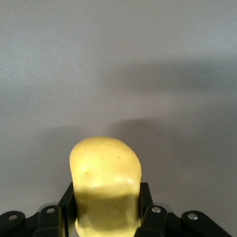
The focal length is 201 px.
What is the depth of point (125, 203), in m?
0.132
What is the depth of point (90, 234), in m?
0.138
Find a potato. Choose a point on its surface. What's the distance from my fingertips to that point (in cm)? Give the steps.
Where the fingertips would meet: at (109, 201), depth ≈ 16.4 cm
Potato: at (105, 180), depth ≈ 13.0 cm
Ahead = object depth - fingertip depth = 13.0 - 16.4 = -3.4 cm
Right of the fingertips ≈ 0.0 cm
Down from the fingertips ≈ -2.7 cm
Straight-line distance = √(ahead² + right² + down²) = √((-3.4)² + 0.0² + (-2.7)²) = 4.3 cm
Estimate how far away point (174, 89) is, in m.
0.204
